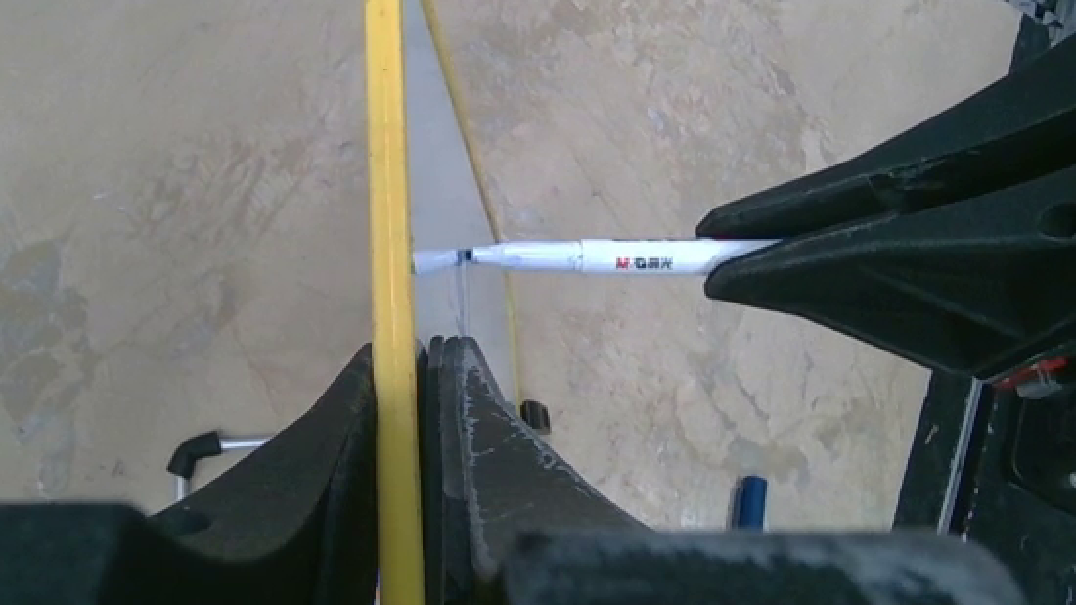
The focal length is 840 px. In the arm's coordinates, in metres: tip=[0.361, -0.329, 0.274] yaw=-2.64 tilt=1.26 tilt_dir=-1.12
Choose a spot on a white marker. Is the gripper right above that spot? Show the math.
White marker: at (623, 257)
Going straight down, the gripper lands at: (421, 353)
Error right in the picture ≈ 0.058 m
Error up in the picture ≈ 0.041 m
Picture right, in the arm's axes = (cos(yaw), sin(yaw)) = (cos(-2.64), sin(-2.64)) = (-0.877, -0.481)
Picture up, in the arm's axes = (-sin(yaw), cos(yaw)) = (0.481, -0.877)
Move = error right * picture right + error up * picture up = 0.058 * (-0.877, -0.481) + 0.041 * (0.481, -0.877) = (-0.031, -0.064) m
Target = tip + move = (0.361, -0.329) + (-0.031, -0.064) = (0.330, -0.393) m
Length of the move = sqrt((-0.031)^2 + (-0.064)^2) = 0.071 m
Lined up (within 0.02 m)? 0.071 >= 0.02, so no
